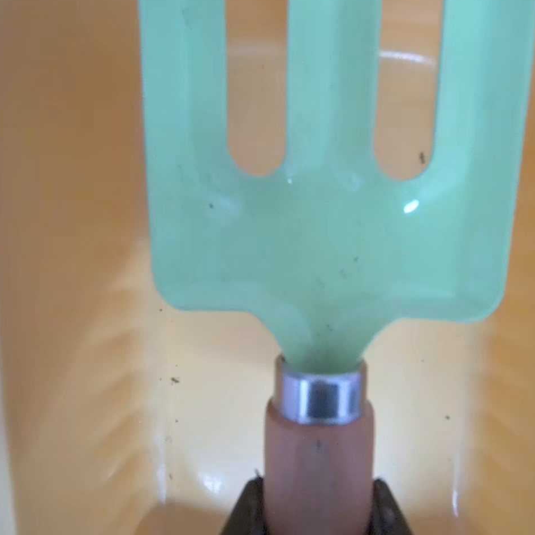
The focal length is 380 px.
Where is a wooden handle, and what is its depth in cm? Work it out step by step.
Pixel: (319, 459)
Edge pixels: (265, 512), (370, 514)
Size in pixels = sqrt((370 - 265)^2 + (514 - 512)^2) = 105 px
True size: about 2.0 cm
Distance = focal length * true size / size in pixels = 380 * 2.0 / 105 = 7.2 cm
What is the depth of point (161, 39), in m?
0.068
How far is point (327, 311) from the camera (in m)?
0.071
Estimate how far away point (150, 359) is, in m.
0.156
